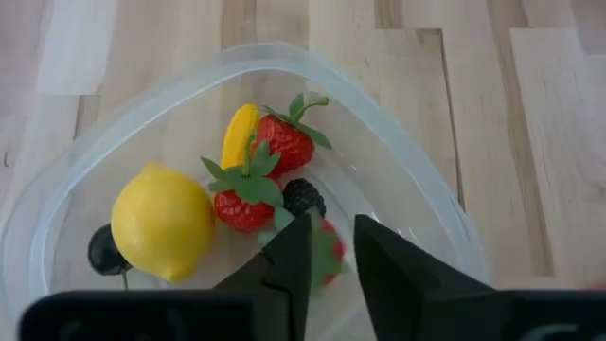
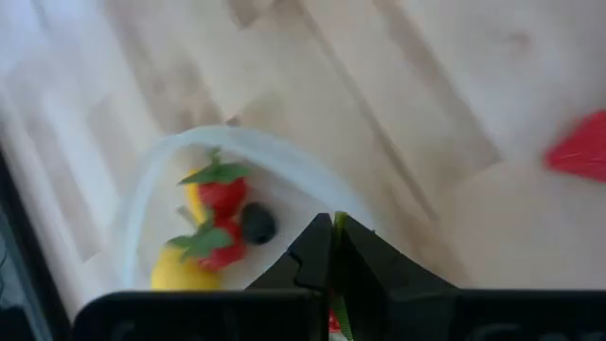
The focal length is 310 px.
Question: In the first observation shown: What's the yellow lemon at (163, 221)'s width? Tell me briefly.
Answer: I'd say 4.5 cm.

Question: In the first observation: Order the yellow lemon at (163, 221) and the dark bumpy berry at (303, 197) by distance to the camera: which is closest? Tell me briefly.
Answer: That's the yellow lemon.

